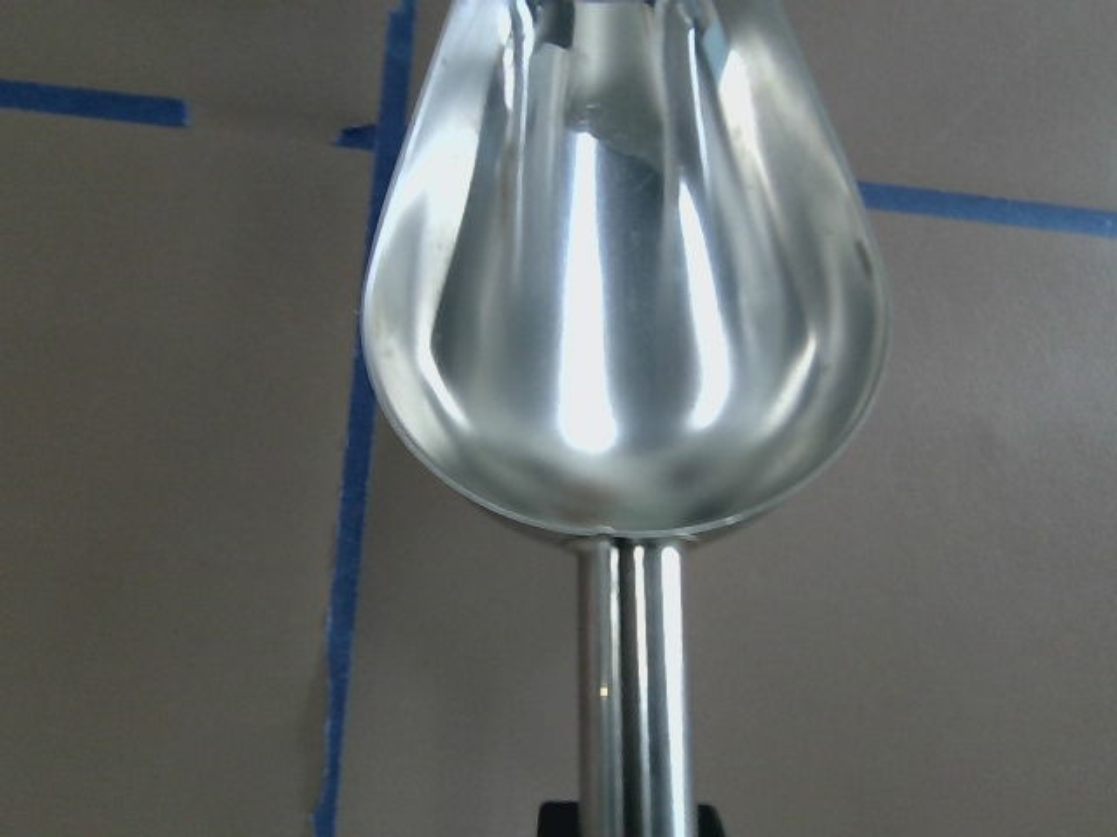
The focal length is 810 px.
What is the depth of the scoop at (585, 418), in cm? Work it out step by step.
Real span ≈ 9.1 cm
Edges: (390, 418), (861, 418)
Span in the image = 861 − 390 = 471 px
Distance = focal length × real span / span in the image = 810 × 9.1 / 471 = 15.6 cm
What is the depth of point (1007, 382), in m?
0.323
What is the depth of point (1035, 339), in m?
0.323
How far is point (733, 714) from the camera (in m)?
0.323
